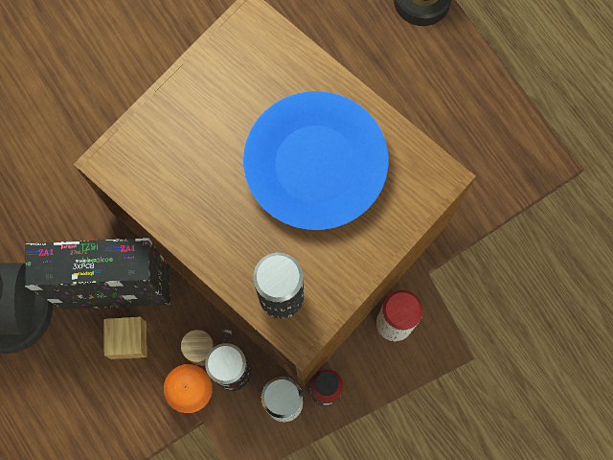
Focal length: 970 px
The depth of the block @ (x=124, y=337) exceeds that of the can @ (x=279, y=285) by 1.1 feet.
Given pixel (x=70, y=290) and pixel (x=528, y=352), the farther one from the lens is pixel (x=528, y=352).
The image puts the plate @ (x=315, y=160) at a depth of 3.9 feet.
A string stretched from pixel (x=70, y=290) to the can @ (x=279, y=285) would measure 1.2 feet.
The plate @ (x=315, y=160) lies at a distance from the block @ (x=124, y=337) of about 1.3 feet.
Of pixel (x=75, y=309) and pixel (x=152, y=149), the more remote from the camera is pixel (x=75, y=309).
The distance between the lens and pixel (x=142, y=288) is 4.2 feet.
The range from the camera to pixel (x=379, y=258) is 3.8 feet.
